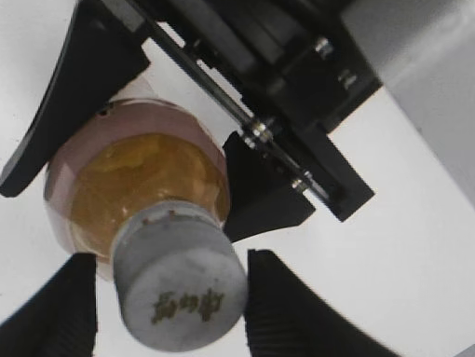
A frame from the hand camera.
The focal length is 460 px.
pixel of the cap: (x=174, y=289)
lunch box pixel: No lunch box visible
